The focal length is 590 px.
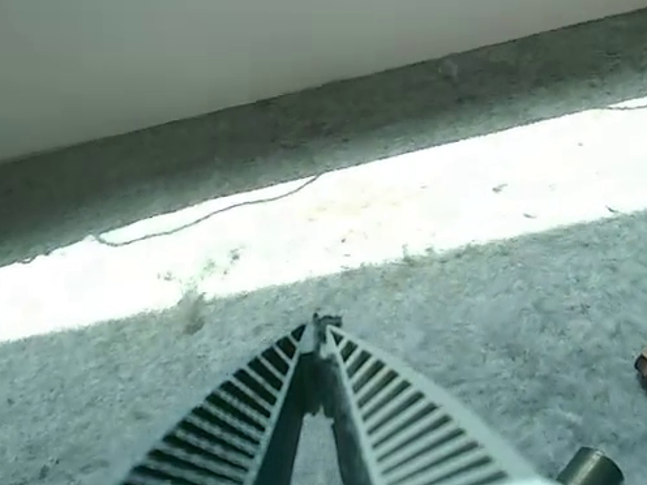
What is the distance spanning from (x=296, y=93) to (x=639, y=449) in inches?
14.09

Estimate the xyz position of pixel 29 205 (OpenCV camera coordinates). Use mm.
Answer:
(-213, -27, 440)

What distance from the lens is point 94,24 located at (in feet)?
1.426

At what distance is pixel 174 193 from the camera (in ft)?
1.348

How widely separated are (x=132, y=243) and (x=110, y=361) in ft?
0.305

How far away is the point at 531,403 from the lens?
0.242 meters

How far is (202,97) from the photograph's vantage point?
1.569 feet

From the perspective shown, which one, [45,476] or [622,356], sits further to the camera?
[45,476]

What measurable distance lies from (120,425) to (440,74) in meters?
0.332

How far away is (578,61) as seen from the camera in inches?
16.75

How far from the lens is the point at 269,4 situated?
43.6cm

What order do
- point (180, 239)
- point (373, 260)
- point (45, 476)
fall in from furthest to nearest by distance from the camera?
point (180, 239)
point (373, 260)
point (45, 476)

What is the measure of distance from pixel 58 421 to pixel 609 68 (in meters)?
0.410

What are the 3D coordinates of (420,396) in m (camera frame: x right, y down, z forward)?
(0.017, 0.027, 0.103)

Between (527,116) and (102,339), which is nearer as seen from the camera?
(102,339)

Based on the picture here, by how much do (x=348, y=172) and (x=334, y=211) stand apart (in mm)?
39

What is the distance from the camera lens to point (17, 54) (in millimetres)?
444

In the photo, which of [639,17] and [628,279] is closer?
[628,279]

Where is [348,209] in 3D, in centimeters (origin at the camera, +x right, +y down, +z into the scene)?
(1.6, -2.0, 35.9)

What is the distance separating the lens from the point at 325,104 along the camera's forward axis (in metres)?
0.456

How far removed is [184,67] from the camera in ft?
1.514

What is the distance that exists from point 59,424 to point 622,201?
0.311m

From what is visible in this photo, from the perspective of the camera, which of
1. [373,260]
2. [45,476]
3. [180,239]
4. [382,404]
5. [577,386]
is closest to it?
[382,404]
